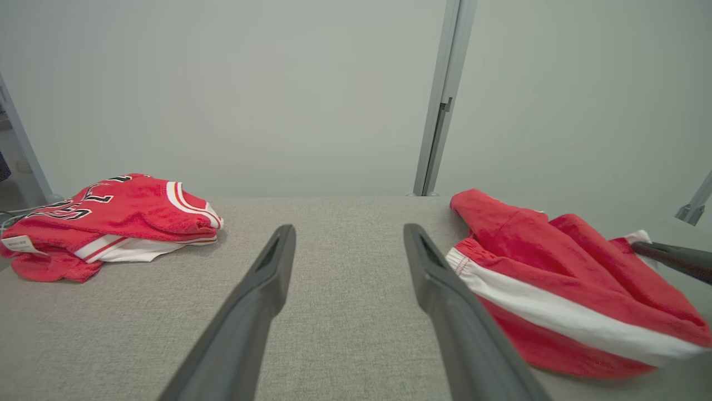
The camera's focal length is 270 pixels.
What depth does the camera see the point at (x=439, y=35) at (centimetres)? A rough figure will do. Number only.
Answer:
61
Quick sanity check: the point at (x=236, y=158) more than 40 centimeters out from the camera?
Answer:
yes
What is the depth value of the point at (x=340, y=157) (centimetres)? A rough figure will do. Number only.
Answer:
71
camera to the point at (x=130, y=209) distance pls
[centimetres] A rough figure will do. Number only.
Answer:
30
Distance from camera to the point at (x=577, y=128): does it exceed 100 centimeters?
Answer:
no
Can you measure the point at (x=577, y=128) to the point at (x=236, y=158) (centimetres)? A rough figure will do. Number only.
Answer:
91
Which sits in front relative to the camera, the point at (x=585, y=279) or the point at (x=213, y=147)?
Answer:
point at (x=585, y=279)
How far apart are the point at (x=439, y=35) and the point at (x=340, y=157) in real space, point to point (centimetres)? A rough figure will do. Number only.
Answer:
36
